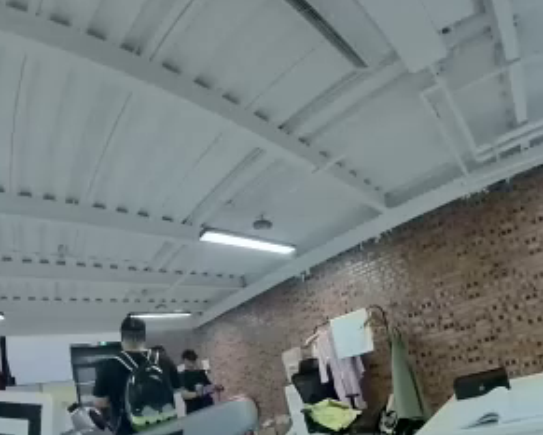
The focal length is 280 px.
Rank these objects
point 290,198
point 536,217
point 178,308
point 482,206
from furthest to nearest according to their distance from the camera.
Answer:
1. point 178,308
2. point 290,198
3. point 482,206
4. point 536,217

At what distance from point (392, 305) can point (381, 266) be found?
0.51 metres

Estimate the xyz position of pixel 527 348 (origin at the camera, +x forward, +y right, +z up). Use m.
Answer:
(1.636, 2.266, -1.109)

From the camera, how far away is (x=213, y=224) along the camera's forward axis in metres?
3.62

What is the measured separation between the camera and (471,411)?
61.2 centimetres

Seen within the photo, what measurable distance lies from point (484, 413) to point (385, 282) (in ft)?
8.69

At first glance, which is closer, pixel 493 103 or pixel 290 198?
pixel 493 103

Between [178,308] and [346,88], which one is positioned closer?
[346,88]

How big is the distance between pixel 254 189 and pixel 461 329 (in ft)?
8.53

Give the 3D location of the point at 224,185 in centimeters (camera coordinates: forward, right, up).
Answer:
(292.3, -44.2, 30.1)

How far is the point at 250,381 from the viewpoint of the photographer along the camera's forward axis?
469.4 cm

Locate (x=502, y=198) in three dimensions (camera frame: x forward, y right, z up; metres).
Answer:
(2.251, 2.243, 0.338)

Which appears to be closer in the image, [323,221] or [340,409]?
[340,409]

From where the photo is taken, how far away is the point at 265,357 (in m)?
4.46

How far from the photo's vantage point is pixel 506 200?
2.22 meters

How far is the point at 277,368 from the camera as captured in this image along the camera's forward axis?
4213 mm

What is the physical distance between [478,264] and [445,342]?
925 millimetres

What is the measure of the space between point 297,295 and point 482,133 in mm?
3236

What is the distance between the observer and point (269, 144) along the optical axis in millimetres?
2310

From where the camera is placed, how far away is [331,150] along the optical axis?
2677 millimetres

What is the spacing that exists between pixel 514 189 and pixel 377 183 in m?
1.51

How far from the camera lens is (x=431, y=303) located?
2.55 meters

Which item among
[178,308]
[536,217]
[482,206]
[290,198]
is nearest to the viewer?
[536,217]
